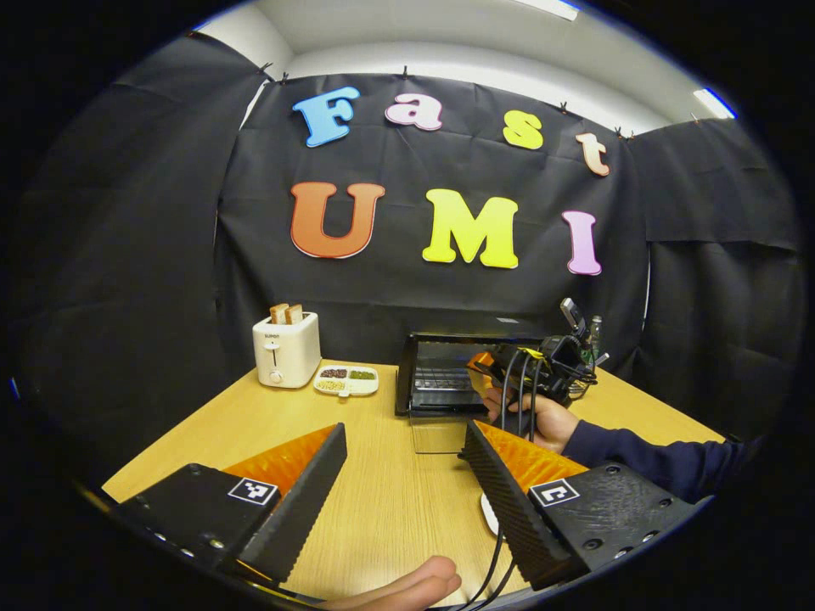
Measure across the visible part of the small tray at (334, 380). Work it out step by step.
Physical size ~ 15.1 cm
Edges: (314, 379), (378, 383)
Size in the image = sqrt((378 - 314)**2 + (383 - 379)**2) = 64 px
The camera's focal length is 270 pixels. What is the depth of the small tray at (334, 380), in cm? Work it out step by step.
Depth = focal length * physical size / size in the image = 270 * 15.1 / 64 = 63.7 cm
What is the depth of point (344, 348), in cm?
85.3
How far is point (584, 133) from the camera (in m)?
0.757
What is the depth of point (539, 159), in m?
0.828
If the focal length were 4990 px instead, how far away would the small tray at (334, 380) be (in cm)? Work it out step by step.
Depth = focal length * physical size / size in the image = 4990 * 15.1 / 64 = 1177.3 cm
